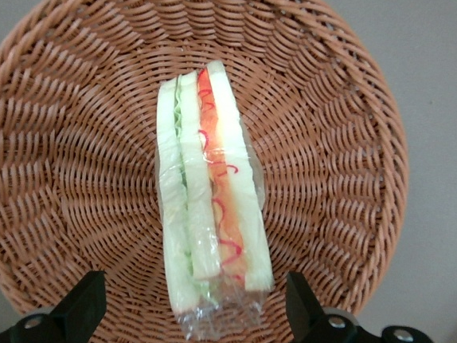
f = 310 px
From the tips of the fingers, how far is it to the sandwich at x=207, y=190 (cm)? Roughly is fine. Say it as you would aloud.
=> Five centimetres.
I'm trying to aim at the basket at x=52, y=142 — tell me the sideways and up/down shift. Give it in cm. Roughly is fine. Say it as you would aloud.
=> Left: twelve centimetres / up: seven centimetres.
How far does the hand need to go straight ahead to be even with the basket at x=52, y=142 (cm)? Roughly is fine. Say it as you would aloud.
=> Nine centimetres.
